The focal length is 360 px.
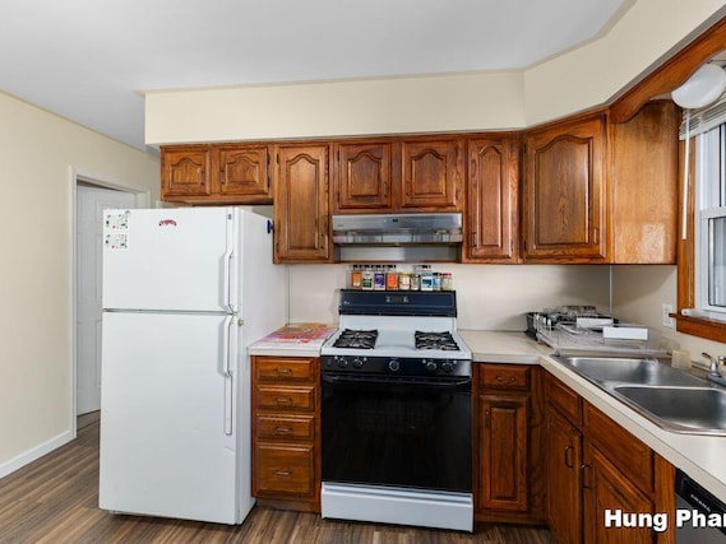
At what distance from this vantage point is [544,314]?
231 centimetres

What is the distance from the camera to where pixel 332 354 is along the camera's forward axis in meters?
2.00

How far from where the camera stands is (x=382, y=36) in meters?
1.82

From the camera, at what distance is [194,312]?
1.95 m

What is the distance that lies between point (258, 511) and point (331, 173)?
2.09 metres

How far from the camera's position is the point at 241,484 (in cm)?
196

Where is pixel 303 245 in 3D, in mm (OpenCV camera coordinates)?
(-402, -179, 2396)

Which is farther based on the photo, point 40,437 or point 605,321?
point 40,437

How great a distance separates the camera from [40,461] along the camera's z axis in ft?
8.31

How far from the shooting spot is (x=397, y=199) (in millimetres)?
2315

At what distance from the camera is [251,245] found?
2.08 meters

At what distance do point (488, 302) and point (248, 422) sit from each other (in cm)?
174

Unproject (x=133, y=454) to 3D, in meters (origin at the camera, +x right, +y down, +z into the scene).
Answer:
(-1.28, 1.01, 1.98)

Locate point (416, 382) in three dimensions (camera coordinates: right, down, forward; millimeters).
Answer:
(282, 590, 1931)

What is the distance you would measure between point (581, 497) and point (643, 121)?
1.82 m

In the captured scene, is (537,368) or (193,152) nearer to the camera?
(537,368)

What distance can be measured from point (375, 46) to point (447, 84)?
56cm

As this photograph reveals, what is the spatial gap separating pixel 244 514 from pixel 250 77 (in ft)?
8.39

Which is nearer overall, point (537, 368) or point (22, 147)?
point (537, 368)

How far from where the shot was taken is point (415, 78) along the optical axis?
2246 mm

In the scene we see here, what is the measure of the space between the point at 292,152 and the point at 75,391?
8.71 ft
